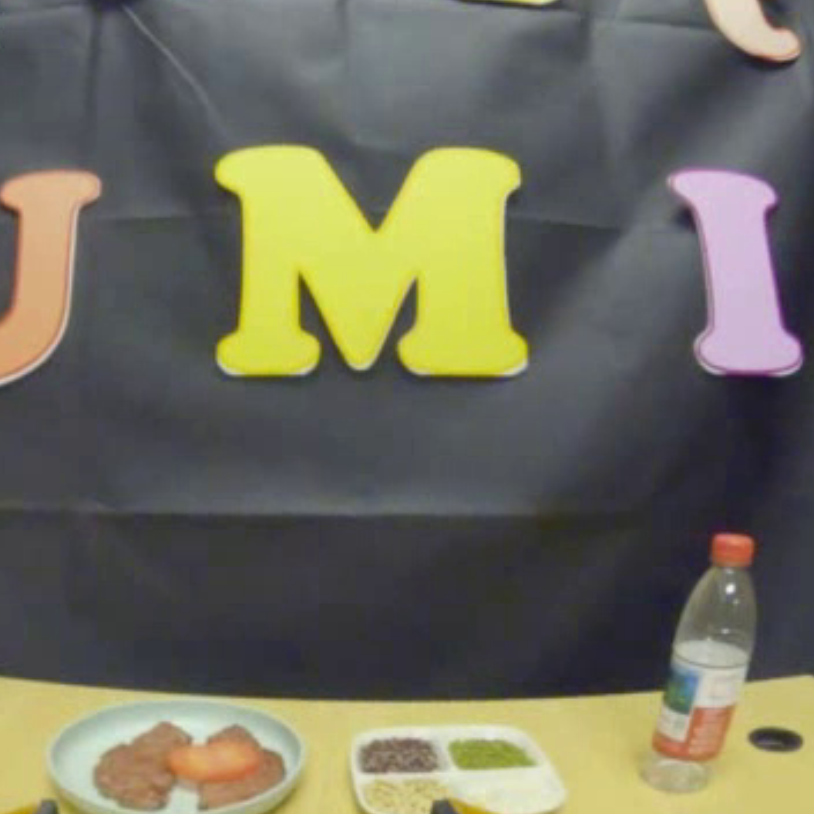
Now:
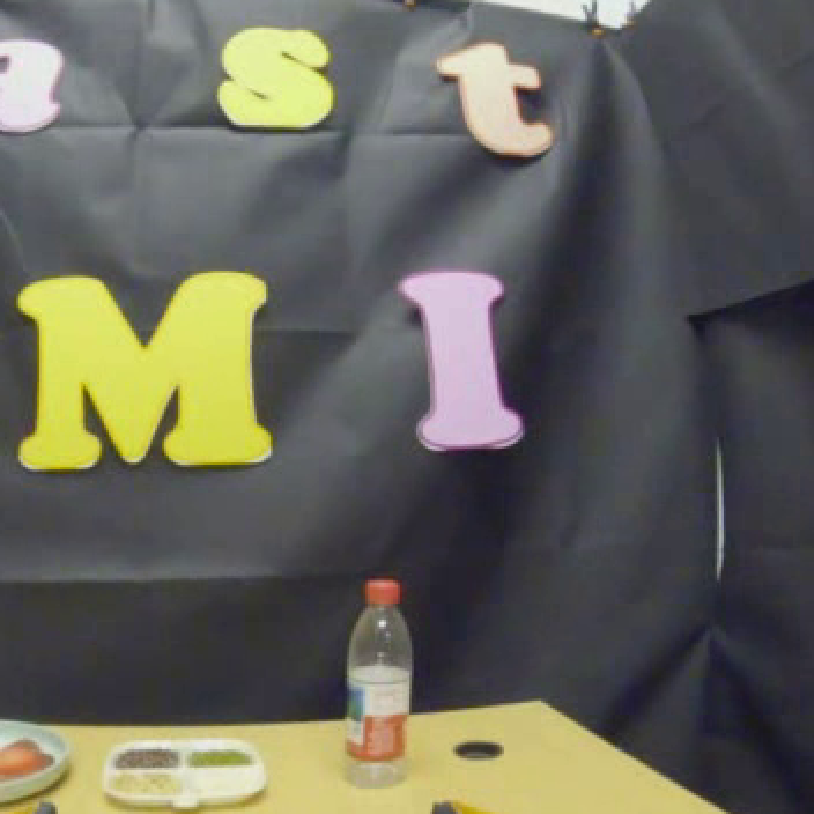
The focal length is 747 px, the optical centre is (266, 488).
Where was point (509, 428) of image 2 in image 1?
[790, 355]
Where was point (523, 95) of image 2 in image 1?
[764, 0]
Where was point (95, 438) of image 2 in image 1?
[314, 337]
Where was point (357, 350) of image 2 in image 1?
[622, 250]
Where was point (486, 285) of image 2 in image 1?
[759, 191]
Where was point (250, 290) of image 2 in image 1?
[501, 170]
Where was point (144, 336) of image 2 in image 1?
[374, 217]
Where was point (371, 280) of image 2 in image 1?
[631, 174]
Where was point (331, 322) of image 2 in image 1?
[591, 216]
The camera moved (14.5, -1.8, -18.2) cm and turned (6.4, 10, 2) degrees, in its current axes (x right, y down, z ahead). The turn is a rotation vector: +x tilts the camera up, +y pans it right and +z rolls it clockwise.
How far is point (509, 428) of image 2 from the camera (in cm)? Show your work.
Same point in image 1: (790, 355)
Lens distortion: too large to triangulate
Depth ≈ 105.4 cm
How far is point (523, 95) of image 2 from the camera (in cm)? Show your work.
Same point in image 1: (764, 0)
Lens distortion: too large to triangulate
Depth ≈ 107.7 cm
